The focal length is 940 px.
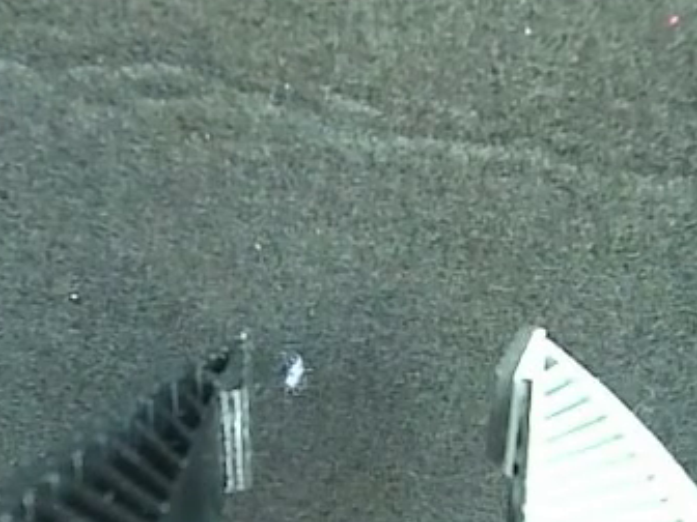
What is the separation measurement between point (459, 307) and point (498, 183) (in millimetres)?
26

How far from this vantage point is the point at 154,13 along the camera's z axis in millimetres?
141

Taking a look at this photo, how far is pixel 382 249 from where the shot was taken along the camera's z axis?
0.544 ft

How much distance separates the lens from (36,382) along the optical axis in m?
0.181

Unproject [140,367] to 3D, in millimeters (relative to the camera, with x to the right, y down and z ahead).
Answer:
(-40, 20, 180)

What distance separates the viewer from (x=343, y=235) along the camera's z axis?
0.538 feet

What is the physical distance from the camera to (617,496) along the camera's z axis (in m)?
0.100

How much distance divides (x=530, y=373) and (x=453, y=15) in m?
0.056

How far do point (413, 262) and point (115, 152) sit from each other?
5.5cm

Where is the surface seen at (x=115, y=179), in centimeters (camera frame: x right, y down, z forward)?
(-3.9, -1.4, 15.7)

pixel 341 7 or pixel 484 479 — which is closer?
pixel 341 7

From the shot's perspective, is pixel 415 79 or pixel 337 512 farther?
pixel 337 512

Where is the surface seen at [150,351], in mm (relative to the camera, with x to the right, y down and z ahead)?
(-37, 17, 178)

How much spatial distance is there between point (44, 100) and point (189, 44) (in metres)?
0.026

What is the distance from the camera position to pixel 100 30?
0.468 ft

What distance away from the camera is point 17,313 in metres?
0.172

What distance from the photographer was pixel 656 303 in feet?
0.569

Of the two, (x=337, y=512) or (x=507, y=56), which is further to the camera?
(x=337, y=512)

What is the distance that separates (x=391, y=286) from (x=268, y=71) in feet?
0.152

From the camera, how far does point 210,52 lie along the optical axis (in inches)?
5.71

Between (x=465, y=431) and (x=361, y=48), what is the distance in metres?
0.083
